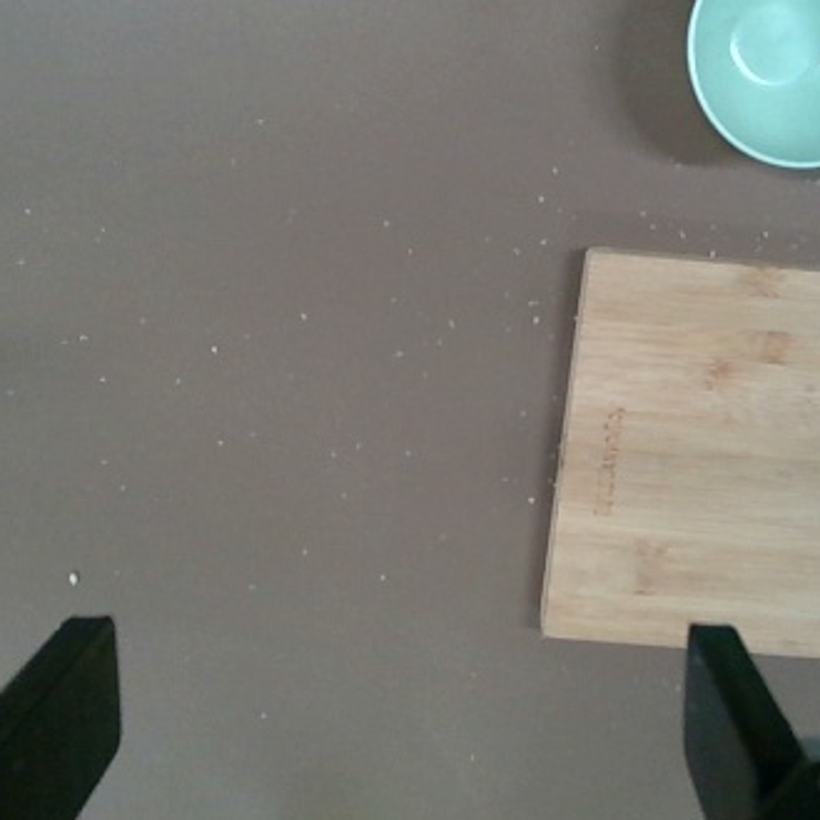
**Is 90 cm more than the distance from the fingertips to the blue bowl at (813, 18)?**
Yep.

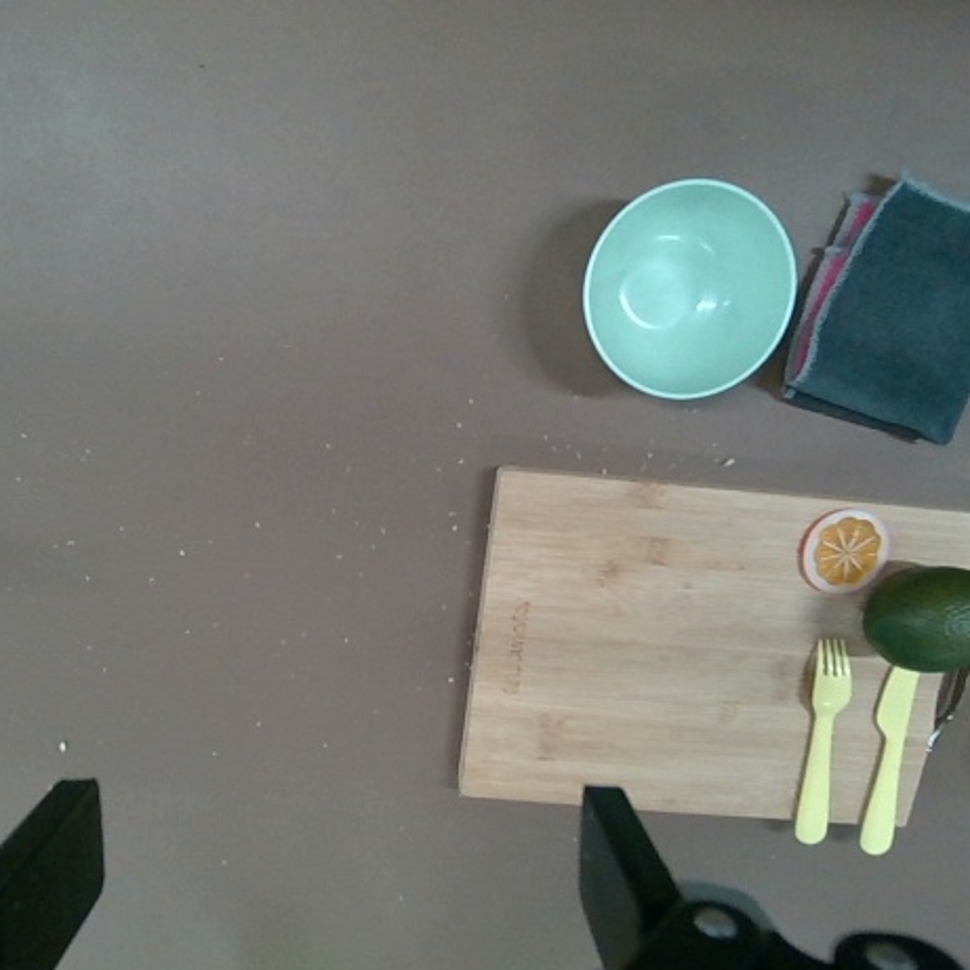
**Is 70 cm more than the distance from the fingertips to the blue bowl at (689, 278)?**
Yep.

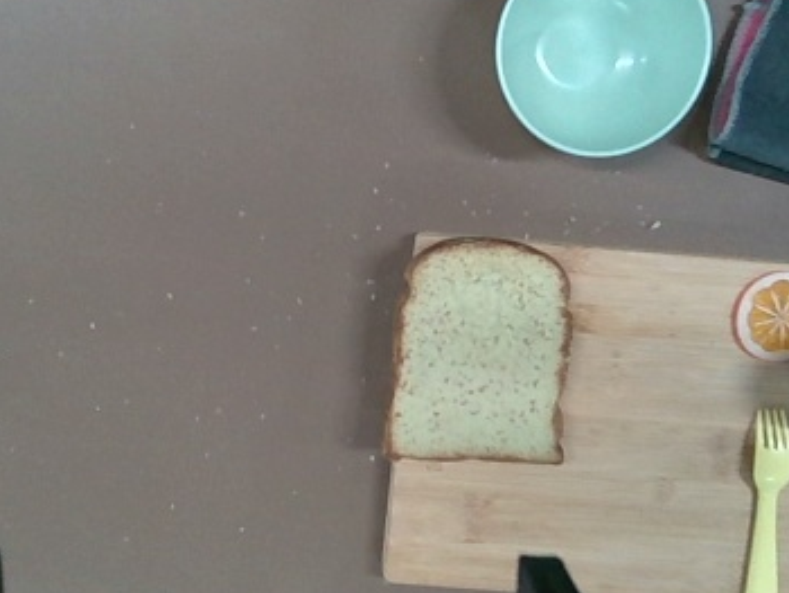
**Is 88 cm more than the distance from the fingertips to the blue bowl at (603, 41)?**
Yep.

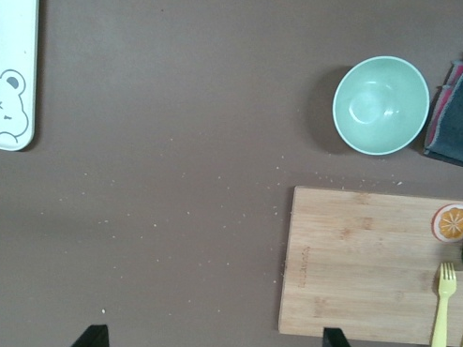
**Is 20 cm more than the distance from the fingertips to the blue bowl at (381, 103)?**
Nope.

